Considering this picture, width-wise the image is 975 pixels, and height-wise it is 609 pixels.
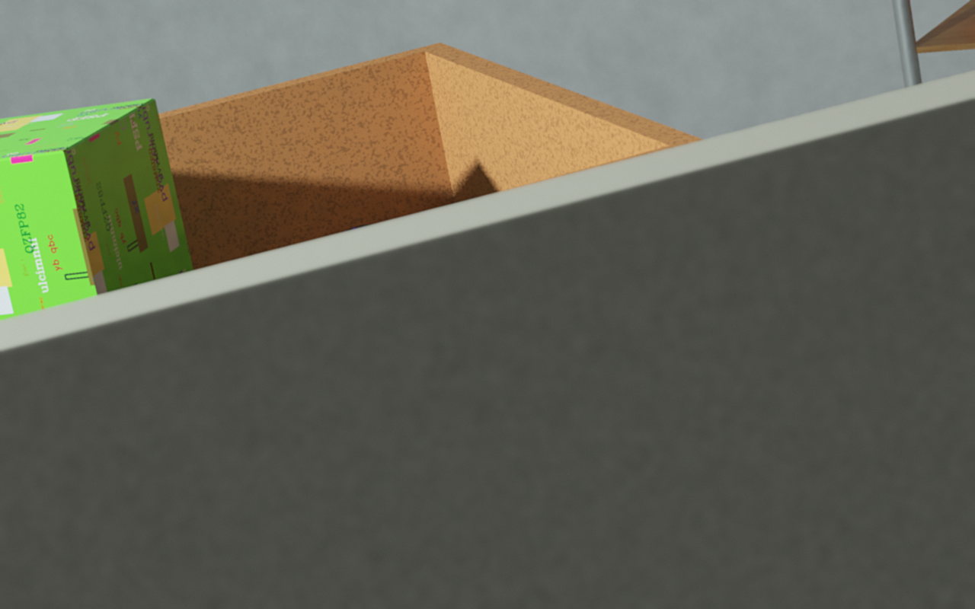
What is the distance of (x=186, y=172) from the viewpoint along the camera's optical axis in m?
1.203

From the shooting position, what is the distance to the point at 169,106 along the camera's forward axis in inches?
154.95

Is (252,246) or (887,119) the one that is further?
(252,246)

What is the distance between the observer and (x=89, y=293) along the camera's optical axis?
40.50 inches

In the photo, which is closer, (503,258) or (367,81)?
(503,258)

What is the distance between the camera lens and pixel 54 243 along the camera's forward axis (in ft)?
3.368

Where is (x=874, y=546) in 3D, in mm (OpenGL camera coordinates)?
(73, -45, -517)

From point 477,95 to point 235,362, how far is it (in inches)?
27.77

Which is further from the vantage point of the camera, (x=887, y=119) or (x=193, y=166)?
(x=193, y=166)

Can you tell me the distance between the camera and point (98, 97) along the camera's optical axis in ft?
13.090

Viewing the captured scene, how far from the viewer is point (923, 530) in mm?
520

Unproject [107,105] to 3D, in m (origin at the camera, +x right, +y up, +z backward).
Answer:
(-0.151, 0.079, -1.096)

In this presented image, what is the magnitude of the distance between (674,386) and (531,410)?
0.089ft

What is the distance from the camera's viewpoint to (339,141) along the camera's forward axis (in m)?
1.224

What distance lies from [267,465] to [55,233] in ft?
1.844

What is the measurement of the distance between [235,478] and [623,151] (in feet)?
1.825

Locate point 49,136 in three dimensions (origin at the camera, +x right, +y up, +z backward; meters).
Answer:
(-0.167, 0.064, -1.050)

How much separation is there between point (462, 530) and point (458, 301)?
4.2cm

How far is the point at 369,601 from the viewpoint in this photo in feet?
1.609

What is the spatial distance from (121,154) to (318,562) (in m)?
0.593

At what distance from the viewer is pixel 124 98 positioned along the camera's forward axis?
13.020 feet
